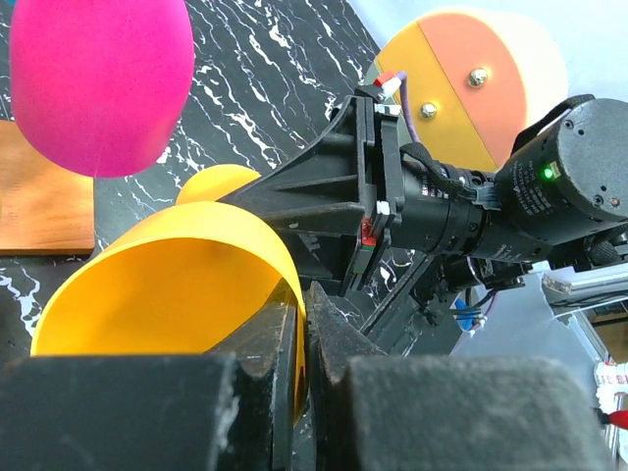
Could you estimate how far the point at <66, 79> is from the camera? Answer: 6 inches
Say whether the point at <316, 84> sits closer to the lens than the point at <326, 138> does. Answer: No
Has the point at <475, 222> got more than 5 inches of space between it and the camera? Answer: Yes
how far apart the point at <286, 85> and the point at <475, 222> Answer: 17 inches
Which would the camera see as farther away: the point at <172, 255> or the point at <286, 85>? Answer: The point at <286, 85>
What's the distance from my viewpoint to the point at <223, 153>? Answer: 19 inches
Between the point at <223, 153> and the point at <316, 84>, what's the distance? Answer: 9 inches
